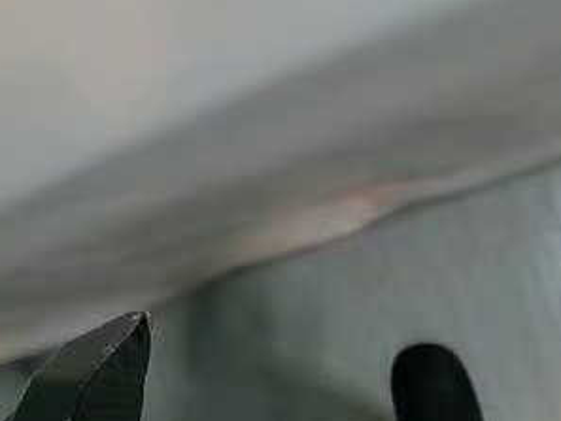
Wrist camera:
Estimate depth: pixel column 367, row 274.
about 63.9 centimetres
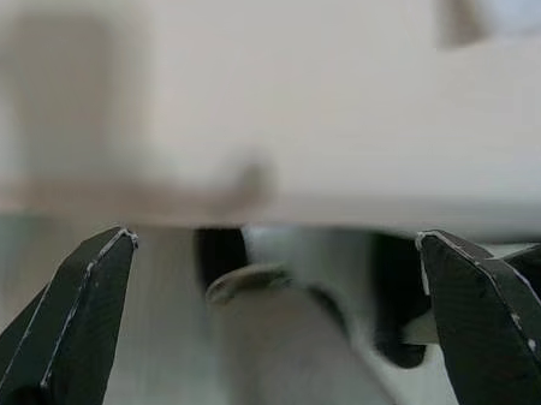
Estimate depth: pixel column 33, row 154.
about 20.6 centimetres
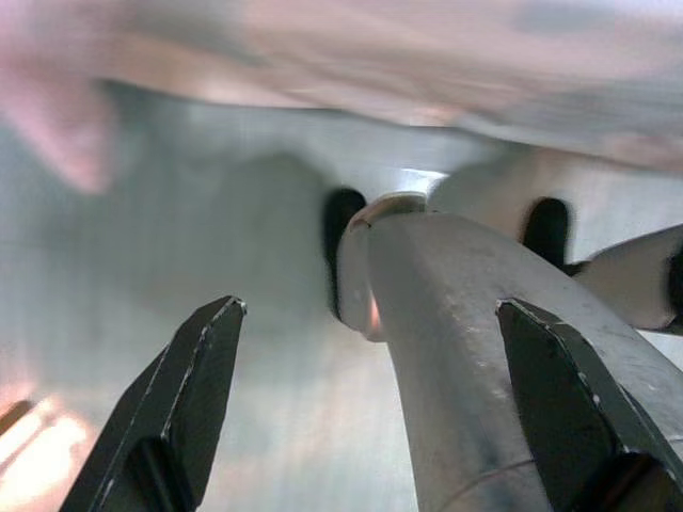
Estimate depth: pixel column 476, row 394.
about 11.5 centimetres
